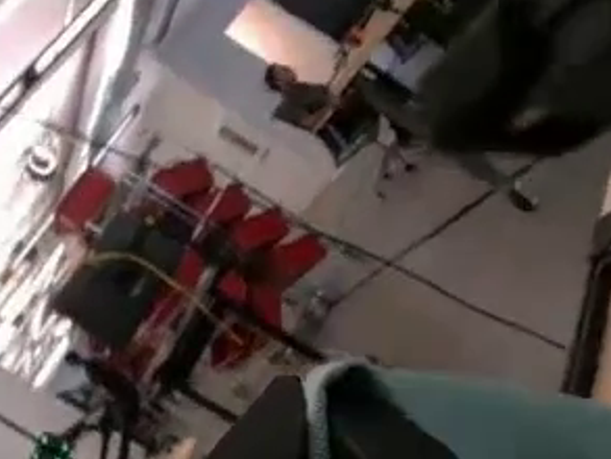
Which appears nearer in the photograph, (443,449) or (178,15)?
(443,449)

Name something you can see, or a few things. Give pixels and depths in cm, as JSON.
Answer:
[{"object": "napkin", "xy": [315, 409], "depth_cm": 8.6}]

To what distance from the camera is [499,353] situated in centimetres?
262.2

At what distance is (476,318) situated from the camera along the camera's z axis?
9.699 ft

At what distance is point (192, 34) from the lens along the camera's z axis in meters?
4.506

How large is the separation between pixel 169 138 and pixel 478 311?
2.439 meters

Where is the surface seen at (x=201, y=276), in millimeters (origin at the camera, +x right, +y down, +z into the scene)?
(-483, 217, 3059)

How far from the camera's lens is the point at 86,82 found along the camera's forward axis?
14.227 feet

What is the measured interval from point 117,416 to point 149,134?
85.94 inches

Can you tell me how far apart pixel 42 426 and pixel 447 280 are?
2.131 m

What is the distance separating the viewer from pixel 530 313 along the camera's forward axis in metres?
2.659

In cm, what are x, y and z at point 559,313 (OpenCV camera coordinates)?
(92.0, 31.2, 251.1)

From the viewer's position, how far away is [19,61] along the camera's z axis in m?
3.991

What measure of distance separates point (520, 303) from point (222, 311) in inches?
52.39

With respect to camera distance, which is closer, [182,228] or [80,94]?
[182,228]

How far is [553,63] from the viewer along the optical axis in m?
0.189

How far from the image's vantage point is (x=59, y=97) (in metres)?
4.266

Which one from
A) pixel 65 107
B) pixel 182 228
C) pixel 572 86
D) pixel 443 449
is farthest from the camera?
pixel 65 107
